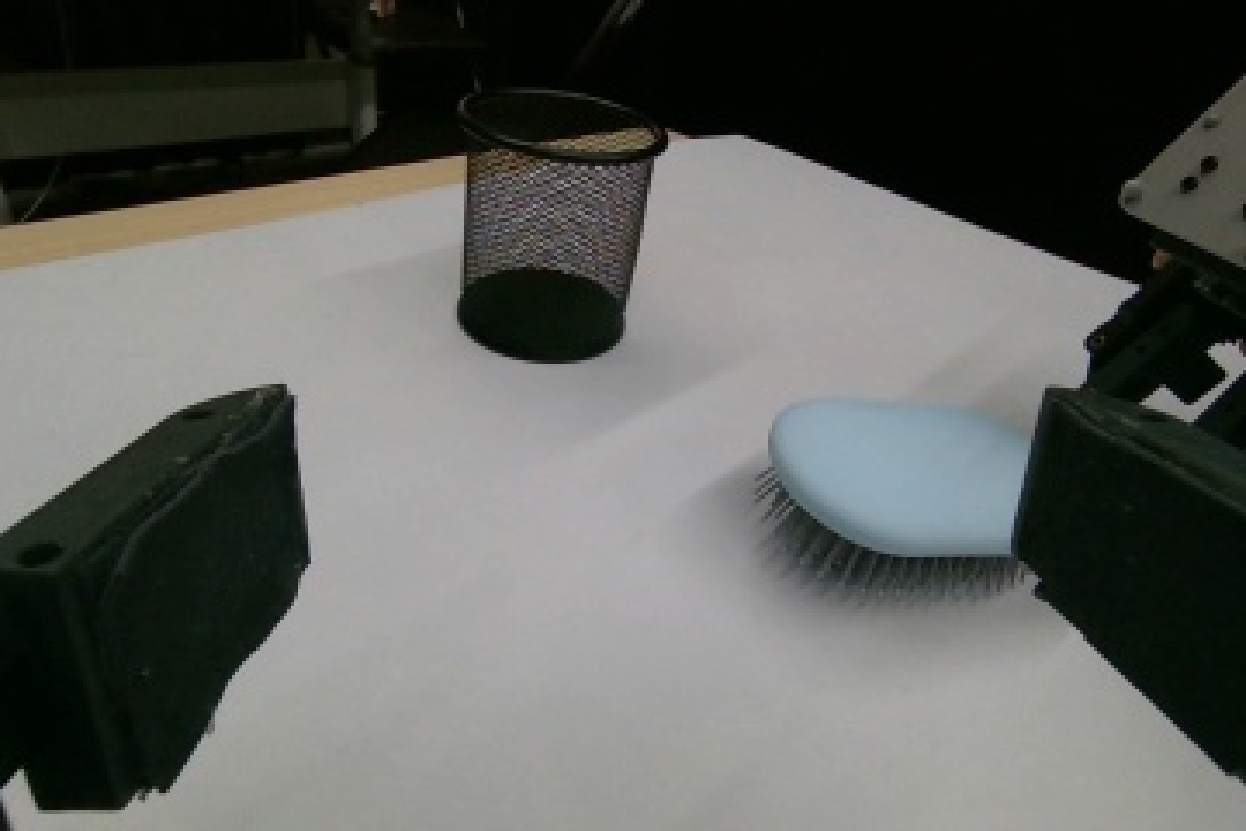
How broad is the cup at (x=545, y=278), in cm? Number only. 8
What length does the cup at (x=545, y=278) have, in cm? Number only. 13
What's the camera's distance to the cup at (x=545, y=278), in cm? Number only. 32
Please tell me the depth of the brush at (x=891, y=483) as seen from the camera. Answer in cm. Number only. 25
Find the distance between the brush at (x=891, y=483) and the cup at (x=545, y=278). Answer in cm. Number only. 16
